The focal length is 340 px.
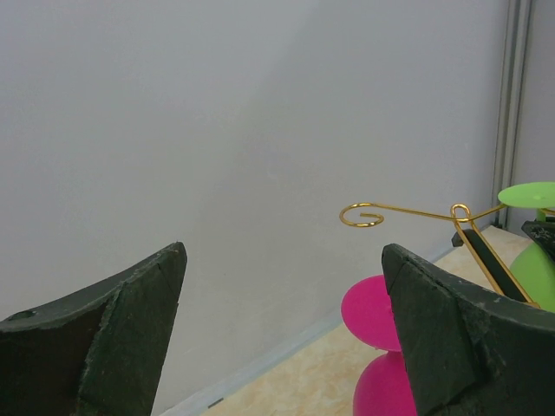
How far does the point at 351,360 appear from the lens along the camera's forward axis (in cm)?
54.6

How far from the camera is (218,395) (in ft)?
1.775

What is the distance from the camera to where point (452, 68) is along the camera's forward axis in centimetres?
60.1

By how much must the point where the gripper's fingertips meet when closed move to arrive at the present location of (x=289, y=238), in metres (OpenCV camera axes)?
(0.011, 0.029, 0.391)

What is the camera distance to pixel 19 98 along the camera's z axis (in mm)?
323

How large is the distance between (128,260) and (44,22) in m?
0.267

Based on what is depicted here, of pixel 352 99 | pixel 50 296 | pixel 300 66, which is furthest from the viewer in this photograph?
pixel 352 99

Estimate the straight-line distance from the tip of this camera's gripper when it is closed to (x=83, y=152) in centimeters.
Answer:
31.6

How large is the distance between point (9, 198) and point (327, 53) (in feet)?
1.381

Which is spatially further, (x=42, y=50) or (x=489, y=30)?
(x=489, y=30)

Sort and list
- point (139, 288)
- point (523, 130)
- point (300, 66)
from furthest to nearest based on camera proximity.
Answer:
point (523, 130), point (300, 66), point (139, 288)

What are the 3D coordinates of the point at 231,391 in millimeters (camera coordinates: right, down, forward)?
(-82, 295, 543)

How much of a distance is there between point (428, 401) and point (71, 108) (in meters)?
0.394

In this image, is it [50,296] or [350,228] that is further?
[350,228]

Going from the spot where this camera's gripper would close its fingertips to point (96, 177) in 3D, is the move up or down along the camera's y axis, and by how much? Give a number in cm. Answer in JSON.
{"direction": "up", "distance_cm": 5.4}

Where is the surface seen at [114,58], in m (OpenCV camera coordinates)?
(-0.176, -0.157, 0.351)

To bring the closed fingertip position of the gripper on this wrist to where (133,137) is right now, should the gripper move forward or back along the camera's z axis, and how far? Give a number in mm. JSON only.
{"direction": "forward", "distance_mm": 235}

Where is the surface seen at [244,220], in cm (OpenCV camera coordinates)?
(-5.5, 1.7, 49.0)

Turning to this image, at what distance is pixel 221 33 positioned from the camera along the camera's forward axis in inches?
15.56

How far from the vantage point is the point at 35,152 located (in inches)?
13.52

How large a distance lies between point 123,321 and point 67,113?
1.098 feet

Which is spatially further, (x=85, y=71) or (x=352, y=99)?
(x=352, y=99)

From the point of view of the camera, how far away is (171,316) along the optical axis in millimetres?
132

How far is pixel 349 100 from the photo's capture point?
514 mm

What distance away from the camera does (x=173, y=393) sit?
1.719ft

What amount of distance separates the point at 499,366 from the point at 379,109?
52.9cm

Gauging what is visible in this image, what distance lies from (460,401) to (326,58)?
0.467 metres
